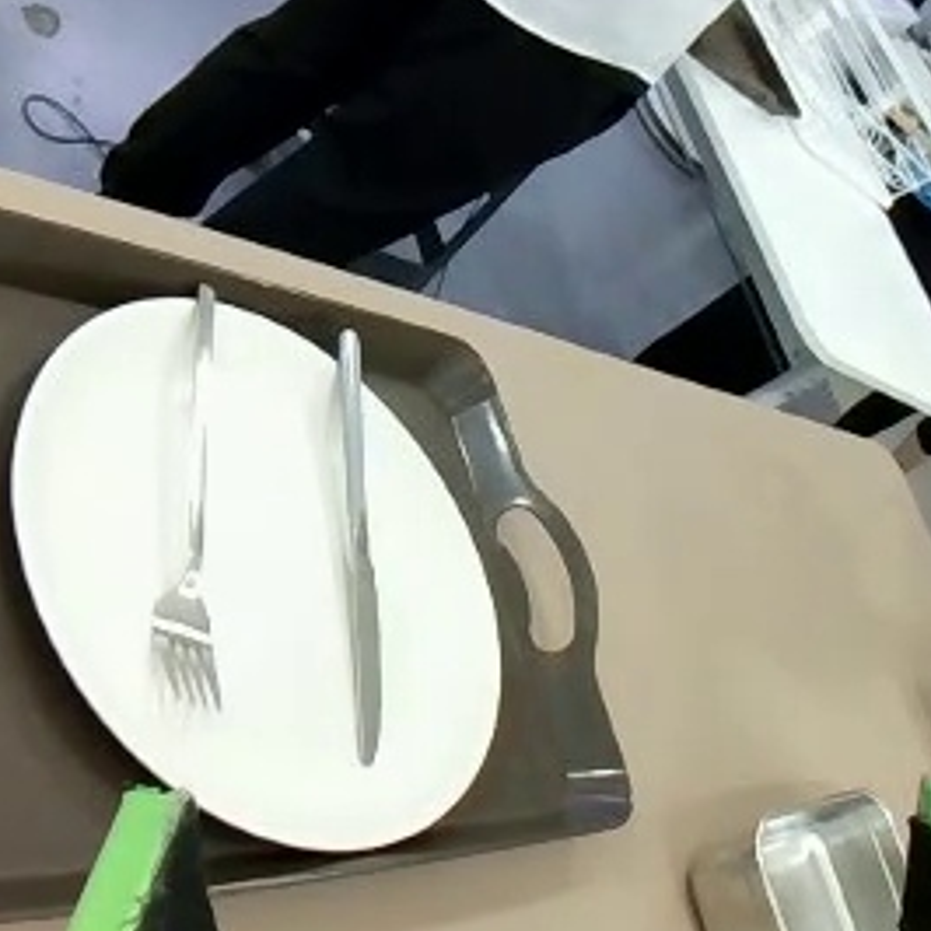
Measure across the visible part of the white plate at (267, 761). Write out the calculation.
Actual span ≈ 25.2 cm
Opposite edges: (75, 337), (436, 819)
Apparent span = sqrt((436 - 75)^2 + (819 - 337)^2) = 602 px
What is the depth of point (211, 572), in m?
0.510
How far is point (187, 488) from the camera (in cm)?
51.8
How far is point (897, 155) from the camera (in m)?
1.862
